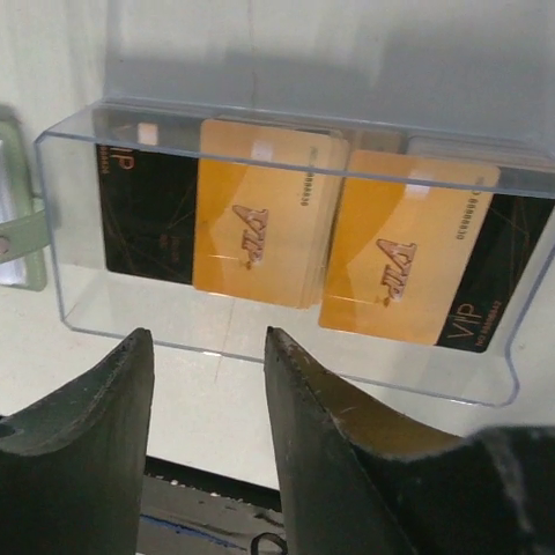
Is the orange-gold credit card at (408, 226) less than 100 mm in width?

yes

In which direction, left or right, would the orange-gold credit card need to slide to be horizontally centred in this wrist-camera image?

left

